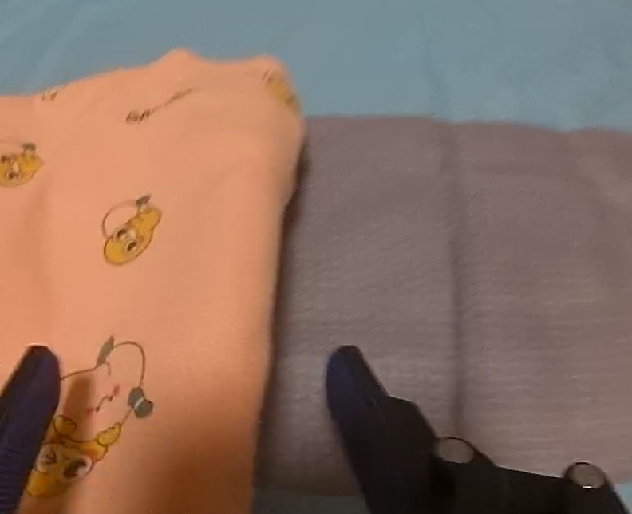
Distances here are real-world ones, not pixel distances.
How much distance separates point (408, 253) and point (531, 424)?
76 mm

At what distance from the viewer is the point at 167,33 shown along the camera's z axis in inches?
11.05

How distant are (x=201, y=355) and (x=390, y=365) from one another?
0.222 ft

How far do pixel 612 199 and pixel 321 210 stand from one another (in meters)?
0.14

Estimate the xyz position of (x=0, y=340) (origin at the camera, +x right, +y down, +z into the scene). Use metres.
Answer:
(-0.091, 0.026, 0.122)

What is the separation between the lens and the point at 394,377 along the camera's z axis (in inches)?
6.02

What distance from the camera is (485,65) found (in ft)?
0.82

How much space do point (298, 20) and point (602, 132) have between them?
0.623 ft

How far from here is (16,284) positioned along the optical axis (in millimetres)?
131

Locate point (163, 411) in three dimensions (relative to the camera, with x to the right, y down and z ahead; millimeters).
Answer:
(-33, 36, 105)

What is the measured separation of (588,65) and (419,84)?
0.395 ft

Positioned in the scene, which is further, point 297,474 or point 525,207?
point 525,207

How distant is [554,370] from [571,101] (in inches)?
6.07

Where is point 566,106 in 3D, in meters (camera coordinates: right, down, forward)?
(0.138, -0.075, 0.230)

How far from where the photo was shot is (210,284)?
12.2 cm

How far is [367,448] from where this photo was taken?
0.292 feet

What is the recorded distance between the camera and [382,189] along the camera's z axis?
198mm

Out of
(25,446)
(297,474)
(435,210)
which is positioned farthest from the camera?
(435,210)

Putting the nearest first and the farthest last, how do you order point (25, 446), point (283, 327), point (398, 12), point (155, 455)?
point (25, 446) < point (155, 455) < point (283, 327) < point (398, 12)

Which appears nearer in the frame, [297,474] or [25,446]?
[25,446]

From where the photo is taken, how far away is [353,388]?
103 millimetres

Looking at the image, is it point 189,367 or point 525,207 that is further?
point 525,207

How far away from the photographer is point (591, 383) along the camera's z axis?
0.487 feet
